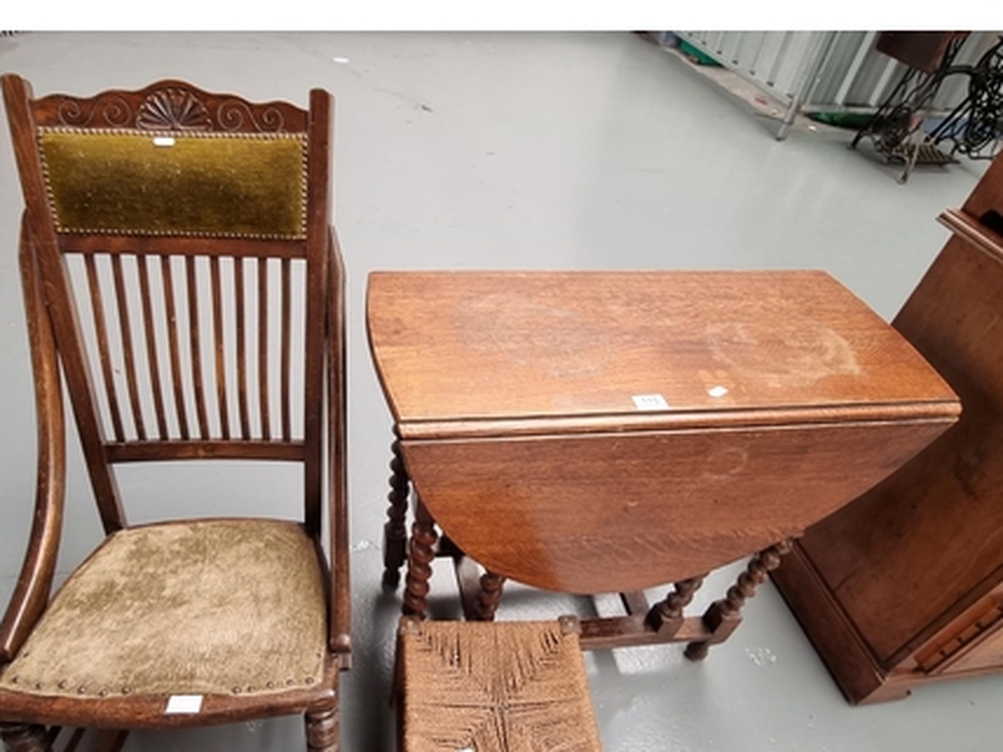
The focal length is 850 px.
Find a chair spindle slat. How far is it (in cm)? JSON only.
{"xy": [104, 347], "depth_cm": 127.8}
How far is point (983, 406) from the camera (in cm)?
139.4
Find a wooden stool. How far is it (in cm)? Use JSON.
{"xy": [497, 734], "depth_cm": 127.0}
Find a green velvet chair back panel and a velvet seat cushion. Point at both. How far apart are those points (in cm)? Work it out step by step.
Green velvet chair back panel: at (176, 183), depth: about 115.2 cm
Velvet seat cushion: at (183, 617), depth: about 121.8 cm
Difference in the image plane: about 59.6 cm
Depth difference = 121.8 - 115.2 = 6.6 cm
Total distance = sqrt(difference in the image plane^2 + depth difference^2) = sqrt(59.6^2 + 6.6^2) = 60.0 cm
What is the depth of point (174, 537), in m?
1.352
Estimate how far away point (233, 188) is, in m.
1.156
